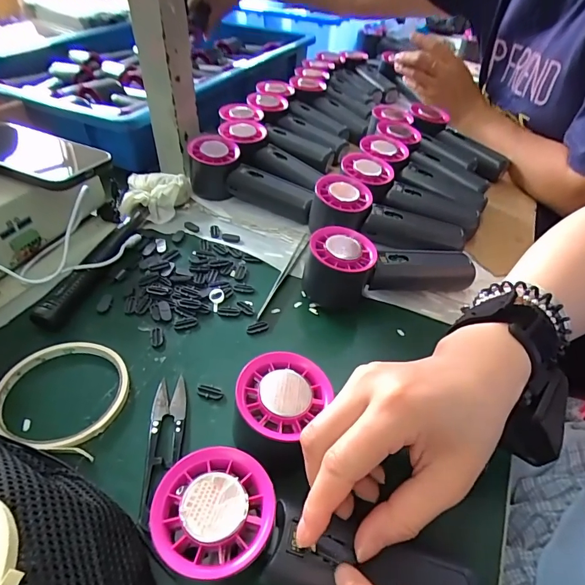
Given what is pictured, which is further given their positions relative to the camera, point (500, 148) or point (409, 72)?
point (409, 72)

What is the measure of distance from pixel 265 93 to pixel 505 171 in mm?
354

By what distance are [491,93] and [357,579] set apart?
67.4 cm

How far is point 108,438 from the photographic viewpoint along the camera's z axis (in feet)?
0.877

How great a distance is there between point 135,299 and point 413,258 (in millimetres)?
251

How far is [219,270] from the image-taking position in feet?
1.277

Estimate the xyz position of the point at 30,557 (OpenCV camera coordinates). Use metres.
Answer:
(-0.113, 0.115, 0.175)

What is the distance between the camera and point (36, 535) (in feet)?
0.602

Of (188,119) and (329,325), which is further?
(188,119)

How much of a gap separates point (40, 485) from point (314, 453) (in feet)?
0.467

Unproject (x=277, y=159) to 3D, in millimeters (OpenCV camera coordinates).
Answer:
(-18, -157, 476)

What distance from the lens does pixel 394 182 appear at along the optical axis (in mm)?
437

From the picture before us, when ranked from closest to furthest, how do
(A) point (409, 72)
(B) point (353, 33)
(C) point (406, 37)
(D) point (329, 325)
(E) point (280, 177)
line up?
(D) point (329, 325) < (E) point (280, 177) < (A) point (409, 72) < (B) point (353, 33) < (C) point (406, 37)

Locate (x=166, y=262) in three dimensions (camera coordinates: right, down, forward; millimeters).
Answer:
(-121, -29, 389)

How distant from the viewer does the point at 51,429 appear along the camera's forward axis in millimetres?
270

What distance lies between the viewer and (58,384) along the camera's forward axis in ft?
0.972

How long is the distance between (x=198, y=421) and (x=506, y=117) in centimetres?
57.1

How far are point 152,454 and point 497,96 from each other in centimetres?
65.4

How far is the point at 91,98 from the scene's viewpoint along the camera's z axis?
0.595 metres

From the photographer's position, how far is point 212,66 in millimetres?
738

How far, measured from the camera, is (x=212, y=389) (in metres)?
0.296

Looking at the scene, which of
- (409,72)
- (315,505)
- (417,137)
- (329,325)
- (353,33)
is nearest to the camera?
(315,505)
